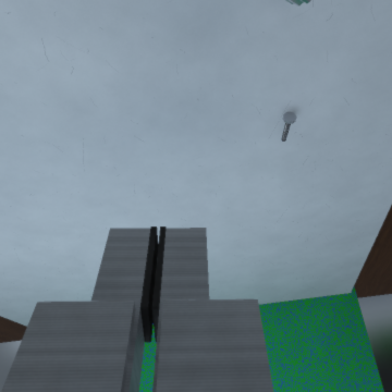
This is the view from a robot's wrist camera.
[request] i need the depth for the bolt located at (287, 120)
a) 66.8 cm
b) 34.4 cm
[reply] b
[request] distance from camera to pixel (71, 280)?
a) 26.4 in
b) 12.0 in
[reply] a
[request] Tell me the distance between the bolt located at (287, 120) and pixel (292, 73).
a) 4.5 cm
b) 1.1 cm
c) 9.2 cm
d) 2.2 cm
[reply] a
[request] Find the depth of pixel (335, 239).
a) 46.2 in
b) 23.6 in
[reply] b
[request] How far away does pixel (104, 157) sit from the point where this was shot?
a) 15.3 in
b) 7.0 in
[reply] a
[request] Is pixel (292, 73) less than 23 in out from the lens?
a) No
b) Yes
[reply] b
